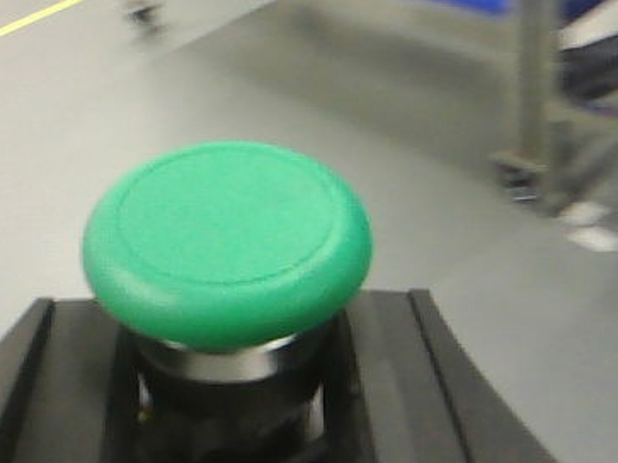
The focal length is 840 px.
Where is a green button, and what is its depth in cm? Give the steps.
Position in the image: (228, 244)
Opposite edges: (84, 246), (370, 246)
Size in pixels = 370 - 84 = 286 px
True size ≈ 3.6 cm
Depth = focal length · true size / size in pixels = 840 · 3.6 / 286 = 10.6 cm
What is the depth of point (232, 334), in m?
0.098
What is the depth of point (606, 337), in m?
1.391
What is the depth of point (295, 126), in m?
2.096
